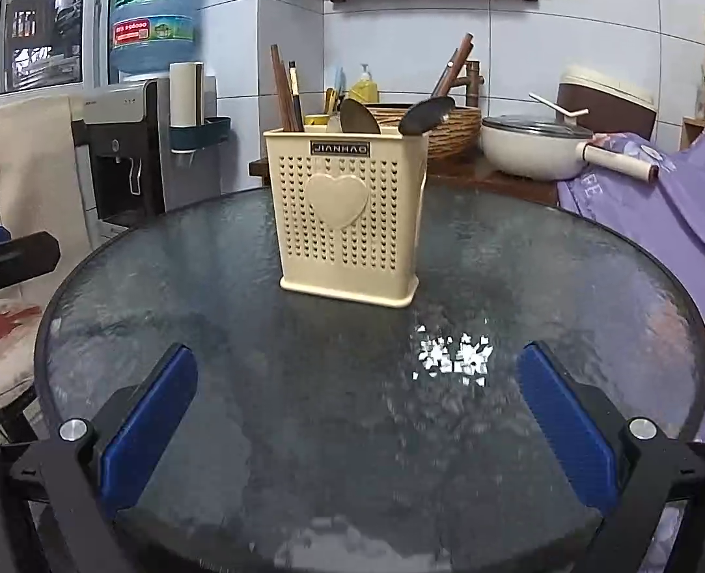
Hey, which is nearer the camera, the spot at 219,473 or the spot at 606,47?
The spot at 219,473

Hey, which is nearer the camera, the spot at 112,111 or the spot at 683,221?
The spot at 683,221

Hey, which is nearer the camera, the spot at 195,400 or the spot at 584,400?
The spot at 584,400

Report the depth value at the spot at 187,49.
About 93.2 centimetres

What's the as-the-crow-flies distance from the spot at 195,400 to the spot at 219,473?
About 6.9 centimetres

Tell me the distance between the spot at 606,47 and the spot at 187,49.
About 129.9 centimetres

